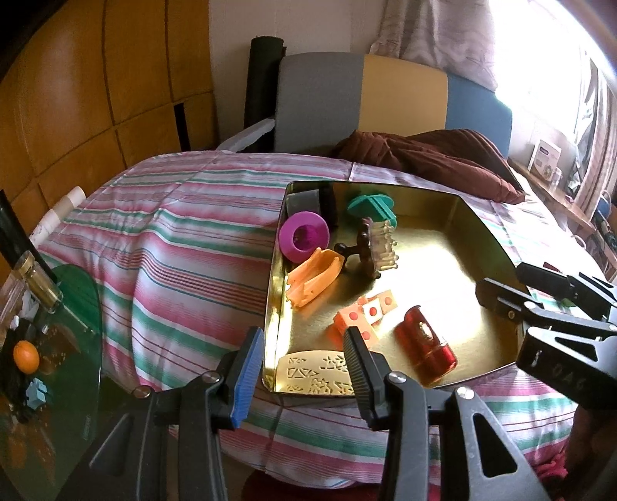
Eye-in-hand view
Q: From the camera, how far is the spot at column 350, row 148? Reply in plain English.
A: Seen from the camera, the spot at column 350, row 148 lies at a depth of 493mm.
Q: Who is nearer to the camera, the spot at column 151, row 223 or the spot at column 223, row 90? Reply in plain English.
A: Comparing the spot at column 151, row 223 with the spot at column 223, row 90, the nearer to the camera is the spot at column 151, row 223.
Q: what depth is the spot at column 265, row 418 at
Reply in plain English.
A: The spot at column 265, row 418 appears at a camera distance of 162mm.
